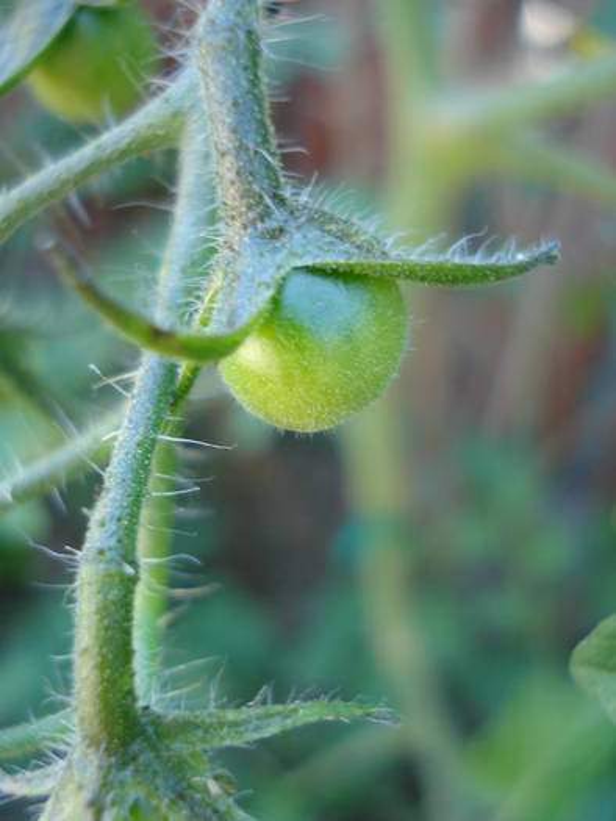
**Question:** Where along the depth axis is the green sepal near 443,265, counting from the camera? (Unit: centimeters)
**Answer:** 7.6 cm

**Question:** Estimate how far from the lens the curved stem near 122,510 is. (Unit: centimeters)
**Answer:** 7.9 cm

